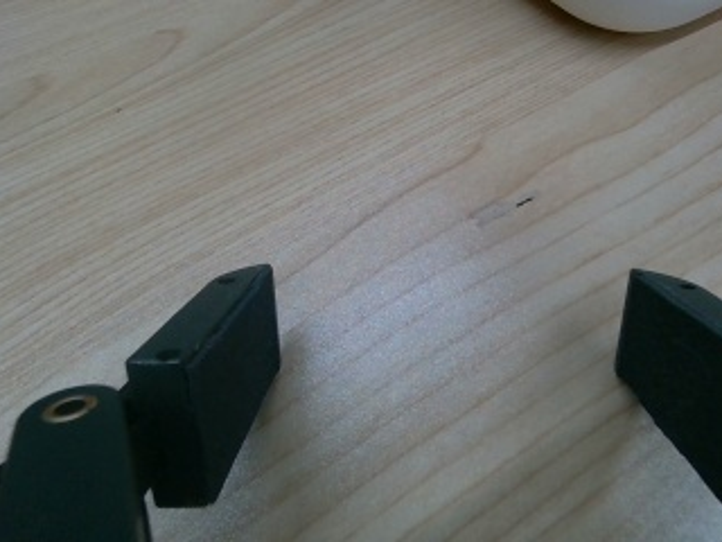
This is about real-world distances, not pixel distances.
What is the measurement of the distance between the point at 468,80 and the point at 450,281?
6.8cm

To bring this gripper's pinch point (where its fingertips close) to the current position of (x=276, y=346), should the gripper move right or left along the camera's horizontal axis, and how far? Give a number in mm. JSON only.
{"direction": "left", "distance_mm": 36}

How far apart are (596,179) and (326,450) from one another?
95 mm

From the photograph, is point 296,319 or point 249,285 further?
point 296,319

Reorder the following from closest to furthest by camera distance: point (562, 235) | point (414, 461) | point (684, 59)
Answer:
point (414, 461)
point (562, 235)
point (684, 59)

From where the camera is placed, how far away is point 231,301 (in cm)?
7.9

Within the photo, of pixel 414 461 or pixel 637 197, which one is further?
pixel 637 197

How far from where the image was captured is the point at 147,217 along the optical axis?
127 millimetres

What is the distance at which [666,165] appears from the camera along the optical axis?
0.409 ft

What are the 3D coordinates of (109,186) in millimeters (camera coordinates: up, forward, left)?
(22, 132, 65)

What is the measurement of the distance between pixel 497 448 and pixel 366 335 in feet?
0.12

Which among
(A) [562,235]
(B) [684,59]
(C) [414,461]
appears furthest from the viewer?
(B) [684,59]

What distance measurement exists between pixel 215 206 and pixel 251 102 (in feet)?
0.12

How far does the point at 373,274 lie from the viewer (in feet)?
0.38

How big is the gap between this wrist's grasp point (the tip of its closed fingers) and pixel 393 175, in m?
0.04

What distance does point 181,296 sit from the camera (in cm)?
11.6

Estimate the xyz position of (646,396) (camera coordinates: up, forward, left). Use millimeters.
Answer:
(-24, 87, -54)

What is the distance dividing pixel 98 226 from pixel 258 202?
3.9 centimetres

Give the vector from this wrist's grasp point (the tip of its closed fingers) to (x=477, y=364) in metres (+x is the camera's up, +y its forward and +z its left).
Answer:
(-0.012, -0.009, -0.006)

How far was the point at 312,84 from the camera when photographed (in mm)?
147

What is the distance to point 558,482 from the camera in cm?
9.0

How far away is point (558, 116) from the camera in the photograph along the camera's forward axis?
0.444 feet

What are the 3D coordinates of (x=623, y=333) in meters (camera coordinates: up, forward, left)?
(-0.012, 0.087, -0.049)

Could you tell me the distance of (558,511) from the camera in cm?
8.8

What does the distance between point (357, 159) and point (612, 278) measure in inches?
2.80

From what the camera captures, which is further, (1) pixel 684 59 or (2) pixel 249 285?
(1) pixel 684 59

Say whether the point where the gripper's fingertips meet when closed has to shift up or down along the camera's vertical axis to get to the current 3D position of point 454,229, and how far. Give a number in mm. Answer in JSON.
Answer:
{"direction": "up", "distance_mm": 18}
